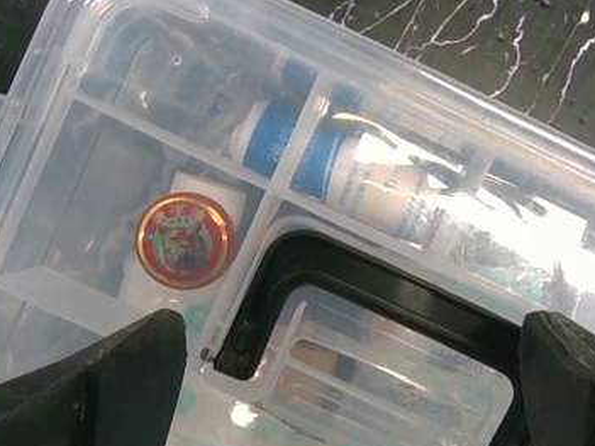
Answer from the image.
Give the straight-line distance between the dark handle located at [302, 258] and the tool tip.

0.8in

